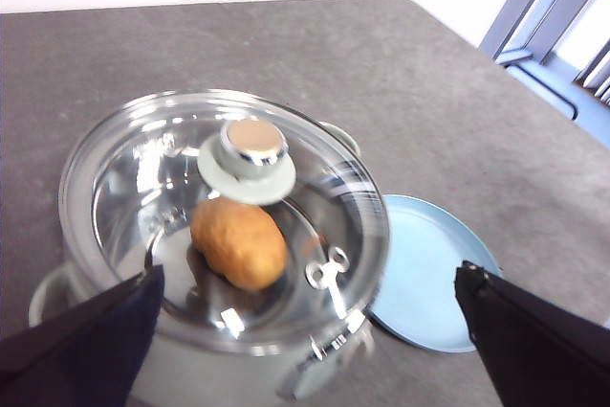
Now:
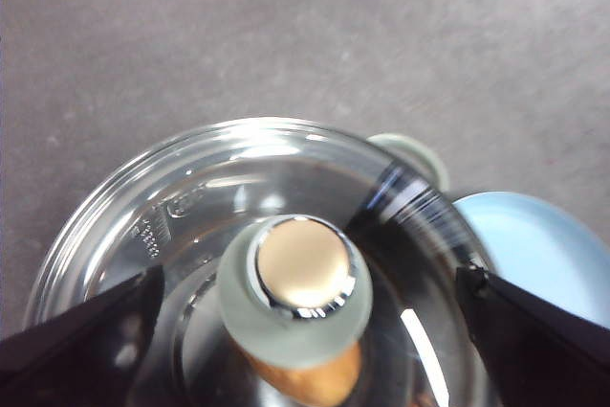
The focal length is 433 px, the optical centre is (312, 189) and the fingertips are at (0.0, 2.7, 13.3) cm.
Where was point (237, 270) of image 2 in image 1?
[212, 150]
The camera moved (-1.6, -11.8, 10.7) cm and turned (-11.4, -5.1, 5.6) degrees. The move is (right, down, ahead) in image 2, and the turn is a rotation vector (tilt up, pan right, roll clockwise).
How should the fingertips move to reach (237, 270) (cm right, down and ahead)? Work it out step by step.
Match in image 1: (212, 150)
Lens distortion: small
Corrected for the turn = (212, 150) rotated by (11.4, 5.1, -5.6) degrees = (241, 70)
Shift in y = 70 - 270 = -200 px
Pixels from centre = 70 - 189 = -119 px
Depth = (focal length * move down - pixels from centre * move ahead) / shift = (433 * (-11.8) - (-119) * 10.7) / (-200) = (-5109.4 - (-1273.3)) / (-200) = -3836.1 / (-200) = 19.2 cm
Right of the camera = (x - centre x) * depth / focal length = (237 - 312) * 19.2 / 433 = -3.3 cm
Down from the camera = (y - centre y) * depth / focal length = (270 - 189) * 19.2 / 433 = 3.6 cm
Offset = (right, down, depth) - fingertips = (-3.3, 3.6, 19.2) - (0.0, 2.7, 13.3) = (-3.3, 0.9, 5.9) cm
Between the fingers? no
